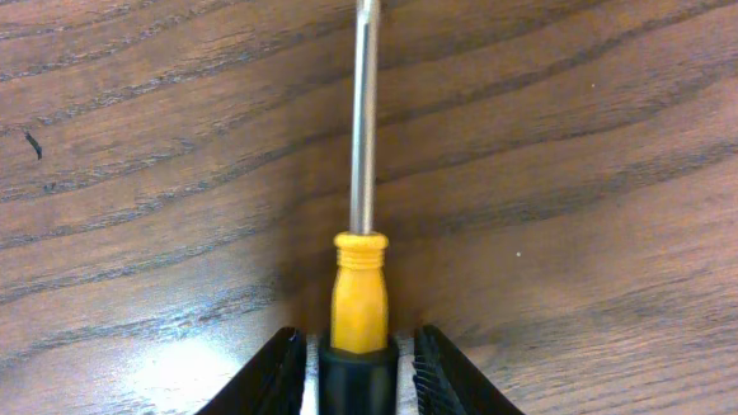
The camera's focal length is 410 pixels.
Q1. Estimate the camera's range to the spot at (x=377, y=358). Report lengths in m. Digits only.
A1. 0.085

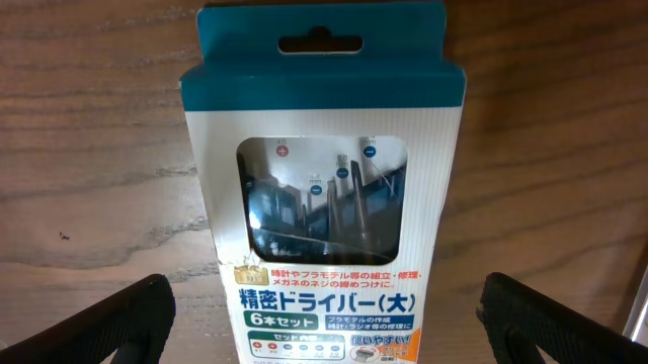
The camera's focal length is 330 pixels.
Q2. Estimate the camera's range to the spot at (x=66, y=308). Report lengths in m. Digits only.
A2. 0.159

